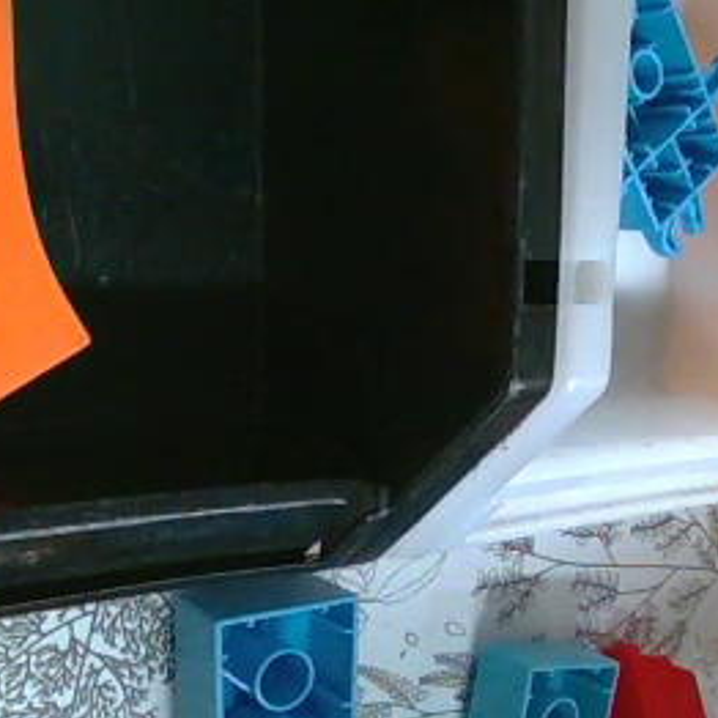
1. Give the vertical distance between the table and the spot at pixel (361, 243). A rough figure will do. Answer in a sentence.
Measured up from the table, the spot at pixel (361, 243) is at 4 cm.
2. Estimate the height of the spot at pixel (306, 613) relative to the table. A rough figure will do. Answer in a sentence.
Relative to the table, the height of the spot at pixel (306, 613) is 2 cm.
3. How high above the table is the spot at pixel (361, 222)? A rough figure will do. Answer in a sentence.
The spot at pixel (361, 222) is 4 cm above the table.
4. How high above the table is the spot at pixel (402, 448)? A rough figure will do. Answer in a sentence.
Relative to the table, the height of the spot at pixel (402, 448) is 5 cm.
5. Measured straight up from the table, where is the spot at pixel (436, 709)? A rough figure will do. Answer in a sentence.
The spot at pixel (436, 709) is 0 cm above the table.
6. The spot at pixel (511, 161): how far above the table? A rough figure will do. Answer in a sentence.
The spot at pixel (511, 161) is 8 cm above the table.
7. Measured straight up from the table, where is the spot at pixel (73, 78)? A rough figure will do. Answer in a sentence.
The spot at pixel (73, 78) is 0 cm above the table.
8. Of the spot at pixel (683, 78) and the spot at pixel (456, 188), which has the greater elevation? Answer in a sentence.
Of the spot at pixel (683, 78) and the spot at pixel (456, 188), the spot at pixel (456, 188) is higher.
